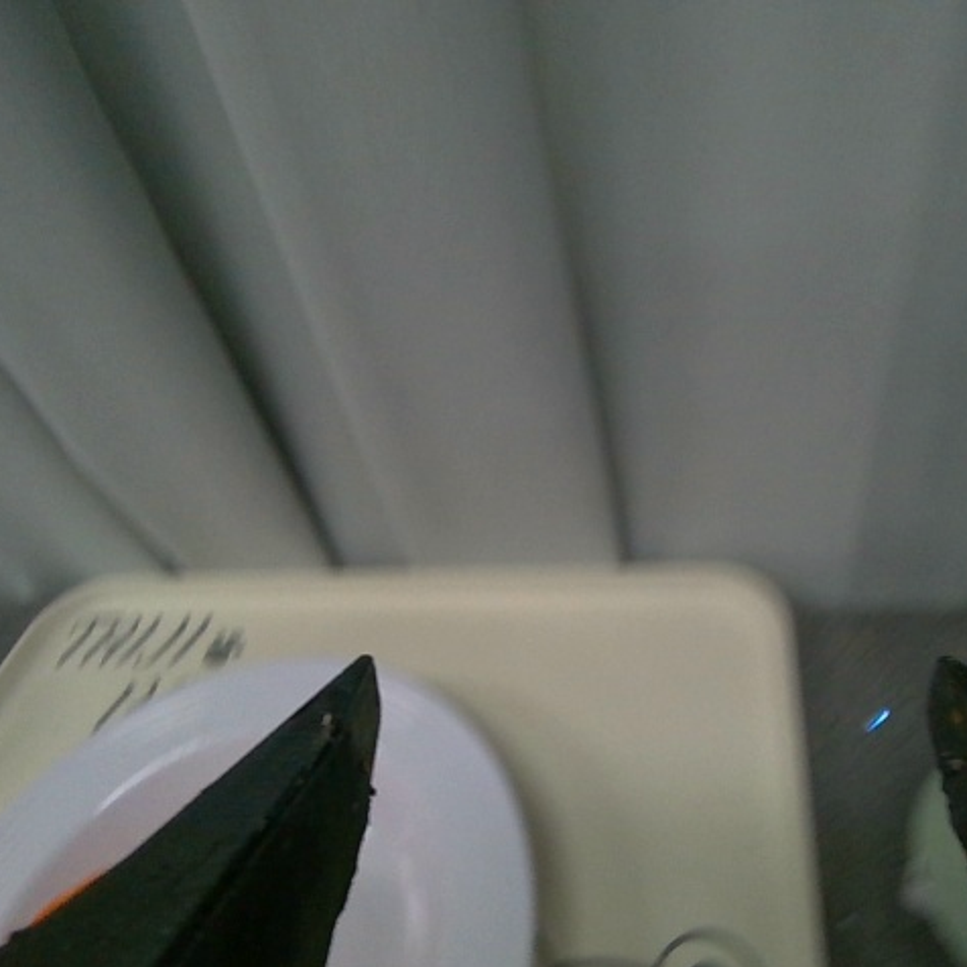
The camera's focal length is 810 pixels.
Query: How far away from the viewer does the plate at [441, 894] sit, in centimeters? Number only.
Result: 28.8
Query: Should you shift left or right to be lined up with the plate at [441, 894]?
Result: left
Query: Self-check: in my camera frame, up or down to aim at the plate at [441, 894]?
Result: down
